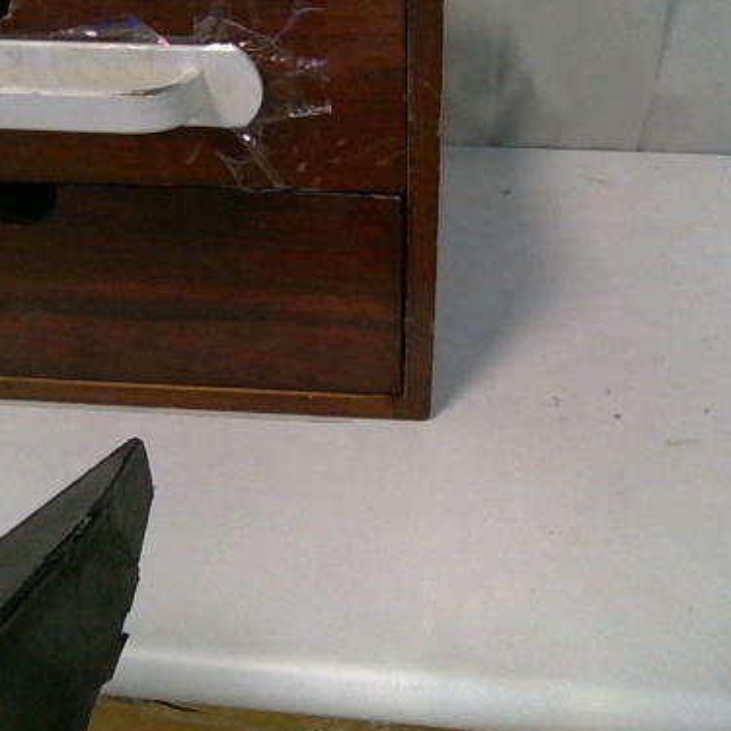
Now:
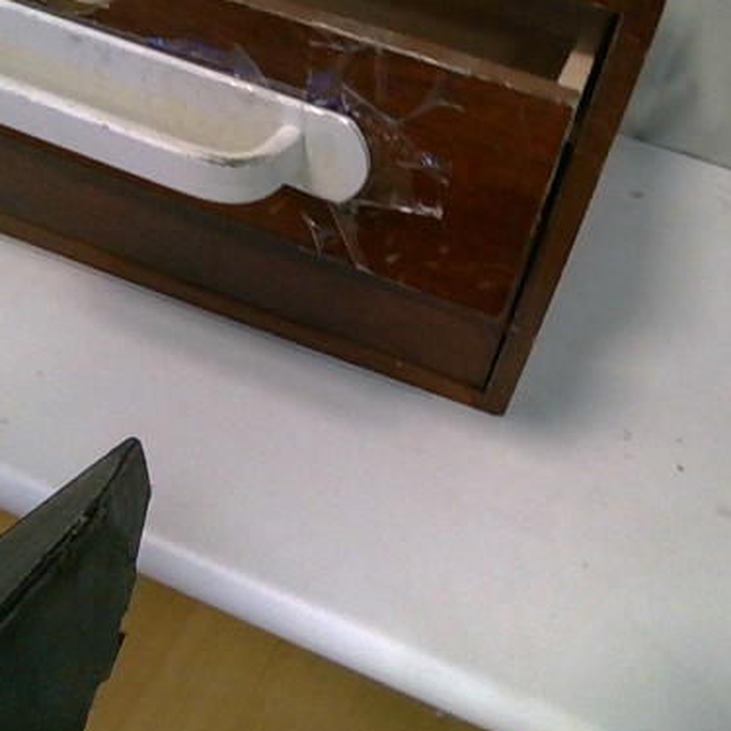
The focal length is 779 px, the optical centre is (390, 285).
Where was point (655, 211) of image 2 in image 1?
[526, 201]
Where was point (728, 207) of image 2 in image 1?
[592, 181]
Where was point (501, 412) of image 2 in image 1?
[426, 415]
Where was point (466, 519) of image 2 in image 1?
[418, 525]
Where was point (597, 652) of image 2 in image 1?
[586, 612]
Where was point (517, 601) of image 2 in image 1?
[491, 589]
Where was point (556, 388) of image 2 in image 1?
[475, 379]
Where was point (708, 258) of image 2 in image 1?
[587, 227]
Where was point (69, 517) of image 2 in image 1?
on the gripper
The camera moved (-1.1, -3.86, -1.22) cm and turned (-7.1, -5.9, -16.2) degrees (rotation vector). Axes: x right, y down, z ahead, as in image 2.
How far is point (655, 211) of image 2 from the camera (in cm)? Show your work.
Match in image 1: (526, 201)
Lens distortion: small
Corrected for the turn = (526, 201) rotated by (7.1, 5.9, 16.2) degrees = (646, 155)
Shift in y = 155 − 211 = -56 px
Pixels from centre = 155 − 285 = -130 px
Depth = (focal length × move down − pixels from centre × move ahead) / shift = (779 × (-3.86) − (-130) × (-1.22)) / (-56) = (-3006.94 − 158.6) / (-56) = -3165.54 / (-56) = 56.5 cm
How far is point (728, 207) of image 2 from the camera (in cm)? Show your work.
Match in image 1: (592, 181)
Lens distortion: small
Corrected for the turn = (592, 181) rotated by (7.1, 5.9, 16.2) degrees = (721, 153)
Shift in y = 153 − 207 = -54 px
Pixels from centre = 153 − 285 = -132 px
Depth = (focal length × move down − pixels from centre × move ahead) / shift = (779 × (-3.86) − (-132) × (-1.22)) / (-54) = (-3006.94 − 161.04) / (-54) = -3167.98 / (-54) = 58.7 cm
